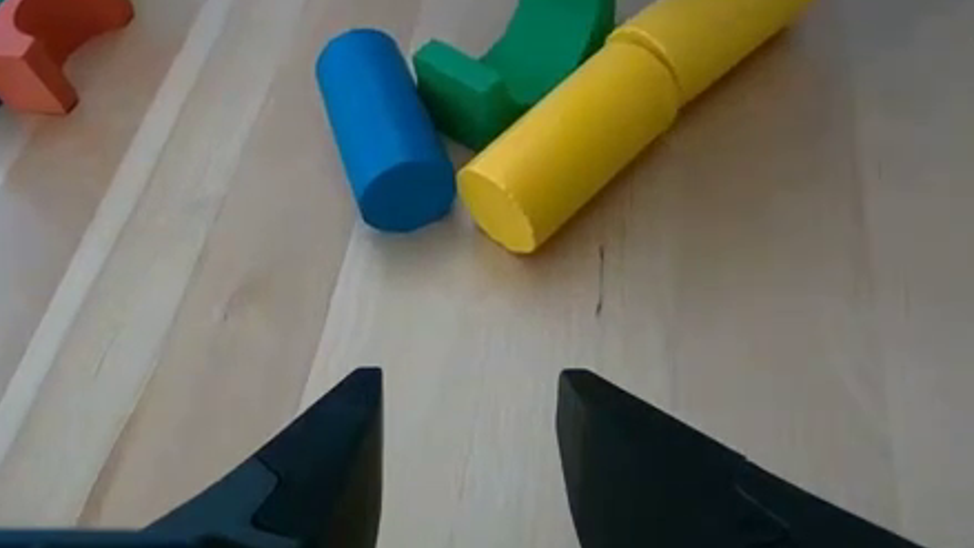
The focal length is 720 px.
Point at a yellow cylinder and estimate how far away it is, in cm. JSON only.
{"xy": [542, 169], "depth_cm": 18.5}
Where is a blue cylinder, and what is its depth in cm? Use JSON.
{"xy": [398, 167], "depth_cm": 19.4}
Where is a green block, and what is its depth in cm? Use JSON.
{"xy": [482, 89], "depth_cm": 20.4}
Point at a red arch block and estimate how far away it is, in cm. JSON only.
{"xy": [63, 7], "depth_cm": 28.3}
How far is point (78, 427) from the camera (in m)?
0.20
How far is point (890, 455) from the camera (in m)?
0.16
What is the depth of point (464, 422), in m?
0.18
